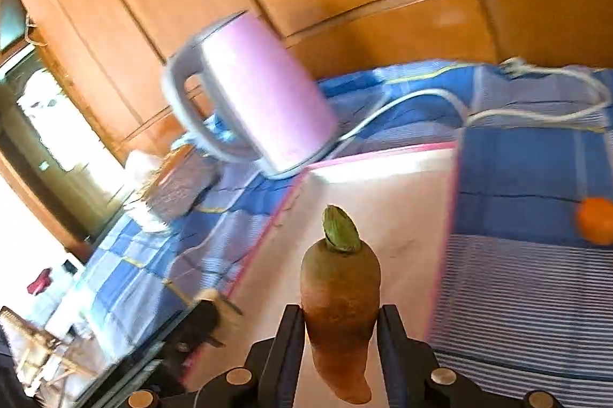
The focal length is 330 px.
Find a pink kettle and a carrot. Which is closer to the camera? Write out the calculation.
Pink kettle: at (277, 112), depth: about 41.4 cm
Carrot: at (339, 273), depth: about 11.5 cm
Comparison: 11.5 < 41.4
Answer: carrot
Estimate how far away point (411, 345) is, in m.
0.092
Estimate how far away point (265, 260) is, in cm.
33.0
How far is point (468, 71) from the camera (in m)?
0.421
